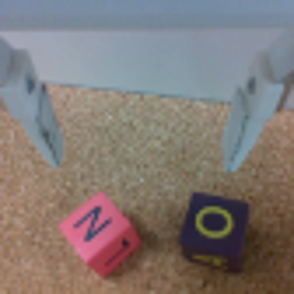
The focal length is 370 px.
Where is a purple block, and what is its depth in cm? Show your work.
Location: (215, 232)
Opposite edges: (183, 225), (242, 237)
Size in the image = sqrt((242 - 183)**2 + (237 - 225)**2) = 60 px
Physical size ~ 3.3 cm
Depth = focal length * physical size / size in the image = 370 * 3.3 / 60 = 20.4 cm
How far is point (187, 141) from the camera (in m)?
0.29
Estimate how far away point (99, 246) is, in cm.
21.9
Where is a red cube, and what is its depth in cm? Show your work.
Location: (103, 236)
Opposite edges: (80, 211), (122, 258)
Size in the image = sqrt((122 - 80)**2 + (258 - 211)**2) = 63 px
Physical size ~ 4.1 cm
Depth = focal length * physical size / size in the image = 370 * 4.1 / 63 = 24.1 cm
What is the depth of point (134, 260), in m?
0.25
